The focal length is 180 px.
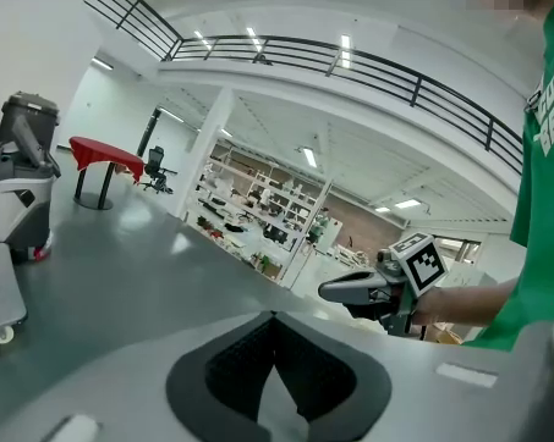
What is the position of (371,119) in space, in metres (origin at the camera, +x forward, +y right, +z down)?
(1.990, 1.169, -1.272)

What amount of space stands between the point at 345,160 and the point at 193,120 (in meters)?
5.420

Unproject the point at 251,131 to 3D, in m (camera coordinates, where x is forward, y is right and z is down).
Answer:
(5.312, -0.780, -2.765)

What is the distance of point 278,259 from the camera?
2565 millimetres

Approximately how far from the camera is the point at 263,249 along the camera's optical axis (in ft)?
8.661

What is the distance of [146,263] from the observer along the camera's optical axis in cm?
150.9

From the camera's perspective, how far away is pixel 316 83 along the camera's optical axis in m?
2.094

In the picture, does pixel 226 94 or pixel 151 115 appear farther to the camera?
pixel 151 115

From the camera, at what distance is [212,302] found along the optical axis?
1.512 m

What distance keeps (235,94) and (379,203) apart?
5.019m

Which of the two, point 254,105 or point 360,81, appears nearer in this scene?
point 360,81

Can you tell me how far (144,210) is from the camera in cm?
258.3

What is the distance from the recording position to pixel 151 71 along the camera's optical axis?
9.775 ft

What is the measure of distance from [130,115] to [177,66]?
2.304 metres

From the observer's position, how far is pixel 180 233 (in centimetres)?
250.8

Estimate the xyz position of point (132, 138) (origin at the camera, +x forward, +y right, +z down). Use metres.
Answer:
(4.329, -4.218, -2.450)

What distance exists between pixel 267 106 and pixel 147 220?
10.020 ft

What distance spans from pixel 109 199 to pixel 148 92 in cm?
400.1

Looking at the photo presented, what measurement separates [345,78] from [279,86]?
98.9 centimetres

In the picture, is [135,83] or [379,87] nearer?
[379,87]

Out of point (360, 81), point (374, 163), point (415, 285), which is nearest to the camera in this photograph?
point (415, 285)

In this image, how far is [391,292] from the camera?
24.0 cm

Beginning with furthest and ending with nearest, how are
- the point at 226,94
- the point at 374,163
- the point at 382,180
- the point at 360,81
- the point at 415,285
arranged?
the point at 382,180 → the point at 374,163 → the point at 226,94 → the point at 360,81 → the point at 415,285
